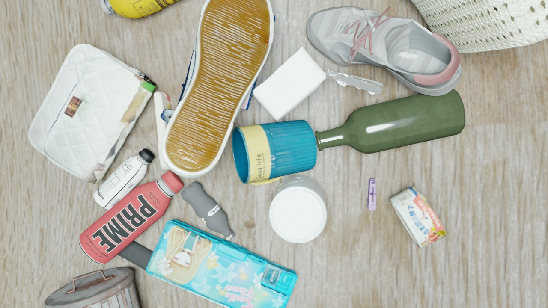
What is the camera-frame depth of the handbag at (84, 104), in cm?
61.9
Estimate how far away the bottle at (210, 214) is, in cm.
63.4
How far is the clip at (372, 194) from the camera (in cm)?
61.5
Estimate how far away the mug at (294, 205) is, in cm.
58.5
